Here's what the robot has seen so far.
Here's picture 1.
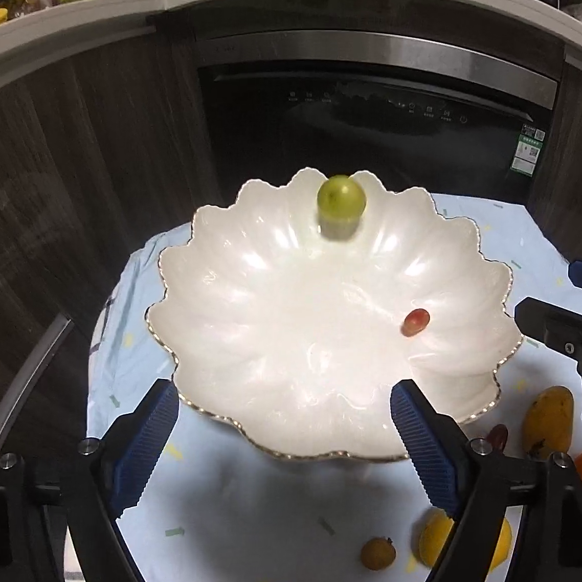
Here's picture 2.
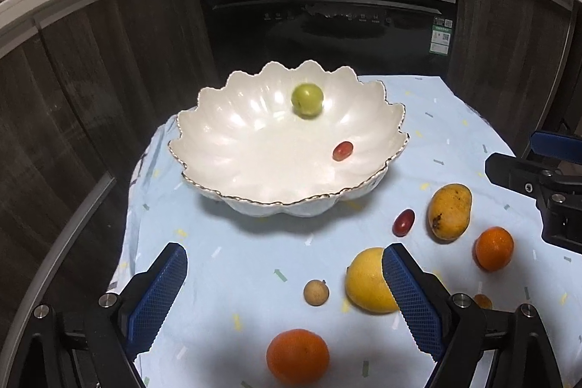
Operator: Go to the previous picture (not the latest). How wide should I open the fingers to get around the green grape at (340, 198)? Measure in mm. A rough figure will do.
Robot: ~47 mm.
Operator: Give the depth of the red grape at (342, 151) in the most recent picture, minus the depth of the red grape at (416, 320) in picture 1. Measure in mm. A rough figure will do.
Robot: 77 mm.
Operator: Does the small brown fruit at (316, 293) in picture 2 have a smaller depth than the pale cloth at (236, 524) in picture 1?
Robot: No.
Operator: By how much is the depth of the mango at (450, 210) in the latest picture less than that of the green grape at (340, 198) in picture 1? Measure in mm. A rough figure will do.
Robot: 57 mm.
